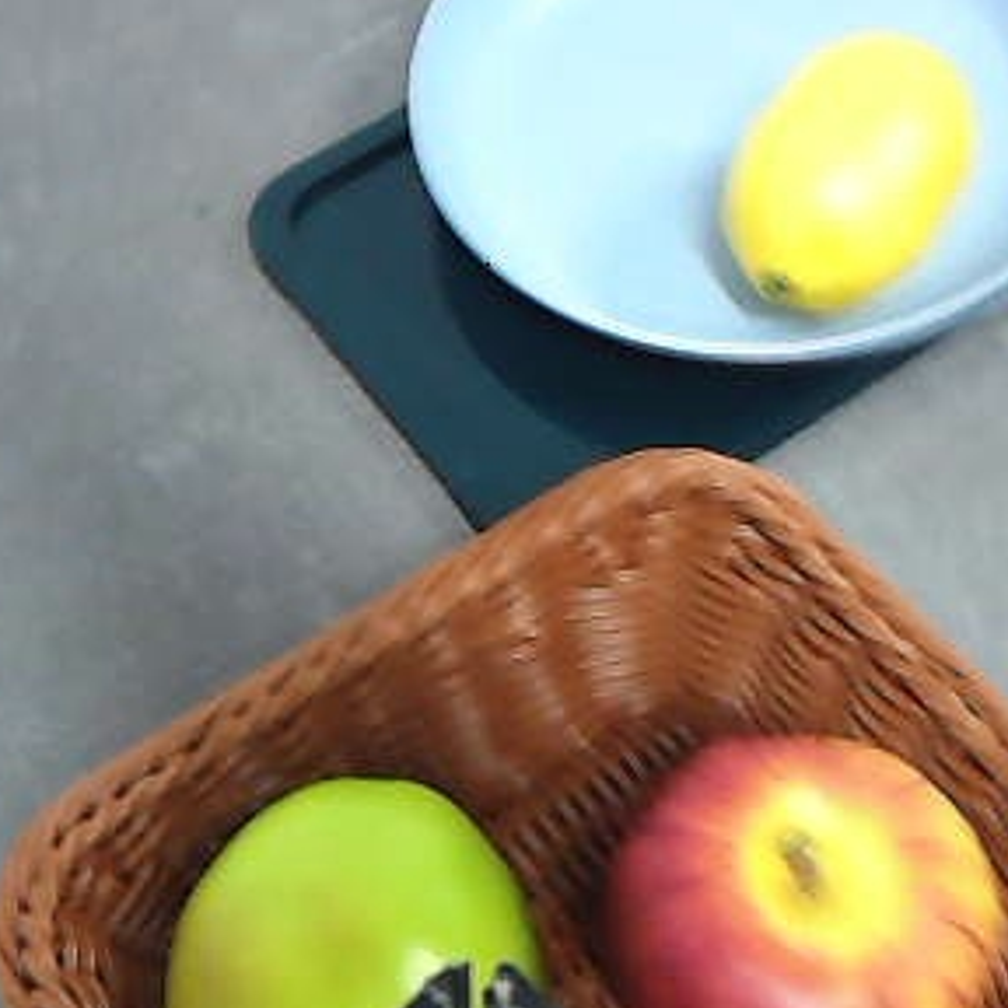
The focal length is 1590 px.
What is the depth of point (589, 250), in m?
0.46
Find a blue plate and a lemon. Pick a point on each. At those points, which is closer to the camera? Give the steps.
Blue plate: at (603, 47), depth ≈ 49.3 cm
Lemon: at (845, 180), depth ≈ 40.5 cm
Comparison: 40.5 < 49.3
Closer to the camera: lemon
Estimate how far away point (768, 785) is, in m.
0.30
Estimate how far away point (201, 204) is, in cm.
49.5
